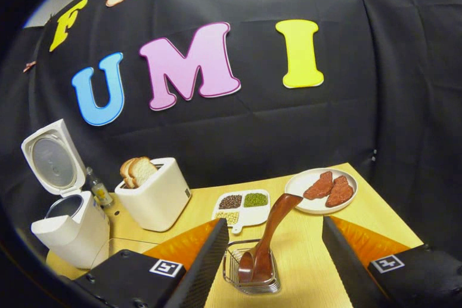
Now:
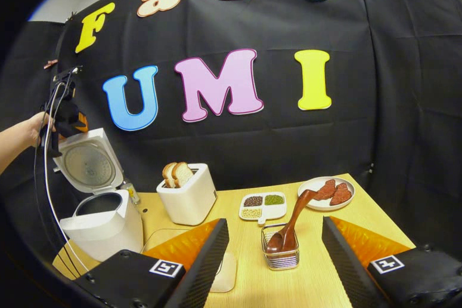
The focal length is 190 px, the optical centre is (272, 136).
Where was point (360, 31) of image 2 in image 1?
[352, 2]
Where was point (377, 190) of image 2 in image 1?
[382, 183]
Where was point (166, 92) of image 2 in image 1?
[131, 80]
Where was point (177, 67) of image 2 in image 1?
[142, 50]
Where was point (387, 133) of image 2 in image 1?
[391, 115]
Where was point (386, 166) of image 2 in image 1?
[391, 154]
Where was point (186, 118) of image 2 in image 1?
[154, 106]
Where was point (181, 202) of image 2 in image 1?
[140, 204]
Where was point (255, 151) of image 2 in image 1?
[234, 140]
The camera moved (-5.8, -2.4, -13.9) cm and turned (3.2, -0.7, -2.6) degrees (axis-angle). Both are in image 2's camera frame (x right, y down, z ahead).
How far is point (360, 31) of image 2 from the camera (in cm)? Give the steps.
In image 1: (352, 2)
Lens distortion: too large to triangulate
Depth ~ 77.3 cm
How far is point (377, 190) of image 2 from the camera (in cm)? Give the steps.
In image 1: (382, 183)
Lens distortion: too large to triangulate
Depth ~ 92.3 cm
